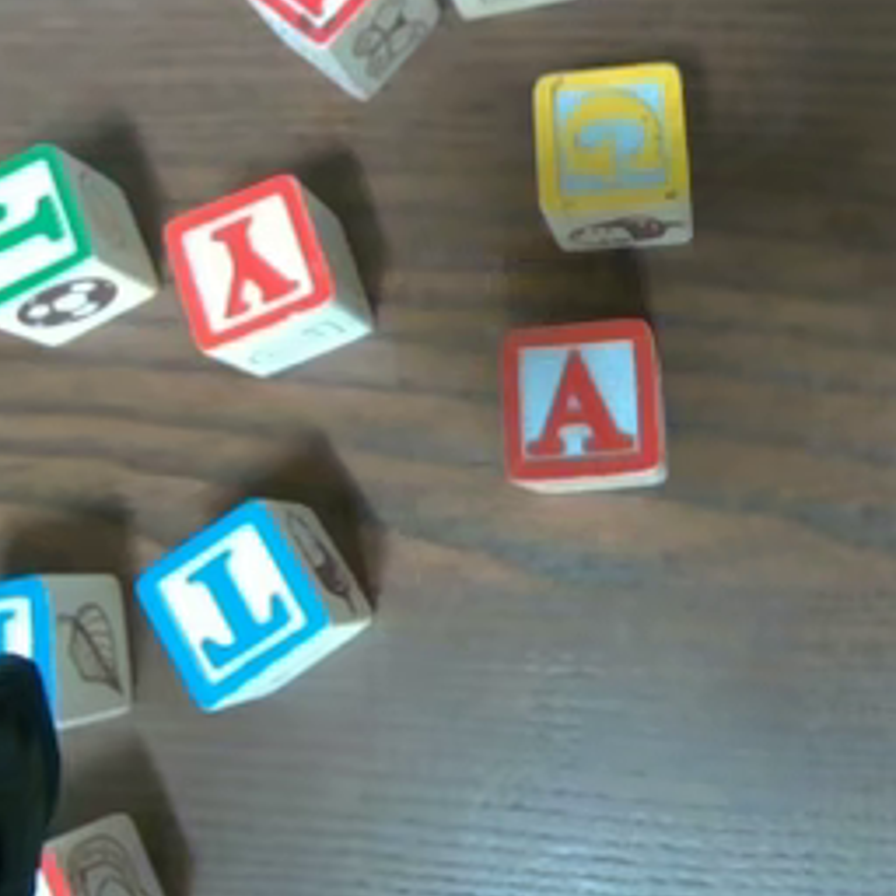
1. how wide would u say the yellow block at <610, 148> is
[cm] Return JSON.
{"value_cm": 3.0}
